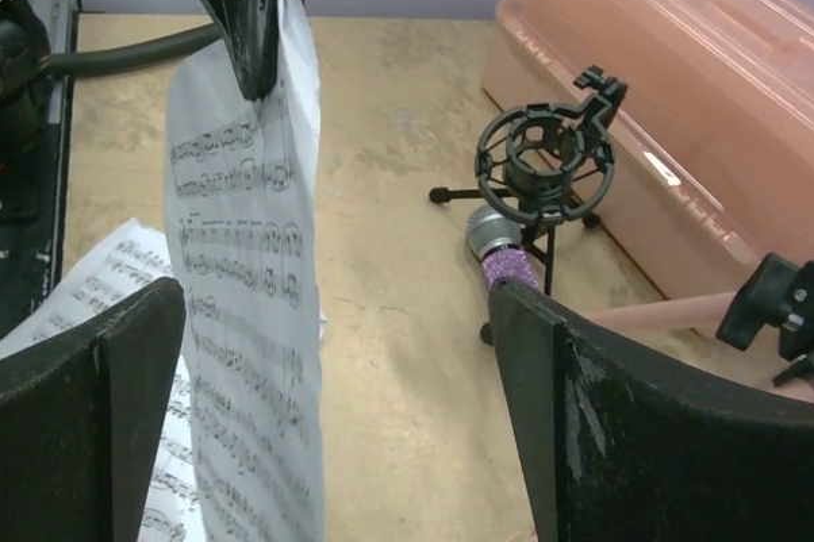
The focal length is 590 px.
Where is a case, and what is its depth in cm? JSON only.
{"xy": [760, 123], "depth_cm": 44.9}
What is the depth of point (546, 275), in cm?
51.6
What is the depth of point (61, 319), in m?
0.446
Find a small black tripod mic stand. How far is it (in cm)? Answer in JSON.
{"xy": [553, 130], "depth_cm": 41.8}
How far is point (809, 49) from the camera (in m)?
0.504
